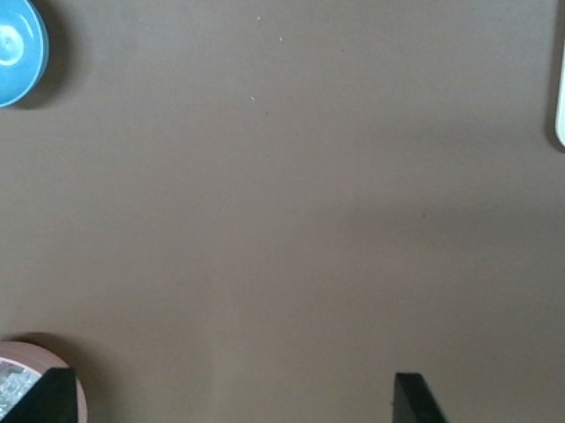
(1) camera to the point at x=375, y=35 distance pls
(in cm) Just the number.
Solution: 57.6
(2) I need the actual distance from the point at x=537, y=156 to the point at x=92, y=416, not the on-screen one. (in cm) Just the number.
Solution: 63.9
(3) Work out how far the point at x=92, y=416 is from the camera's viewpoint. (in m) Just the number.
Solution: 0.704
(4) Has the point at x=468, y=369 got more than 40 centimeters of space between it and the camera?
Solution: yep
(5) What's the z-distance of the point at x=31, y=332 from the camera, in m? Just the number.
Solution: 0.674
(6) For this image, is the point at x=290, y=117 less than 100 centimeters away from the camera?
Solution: yep
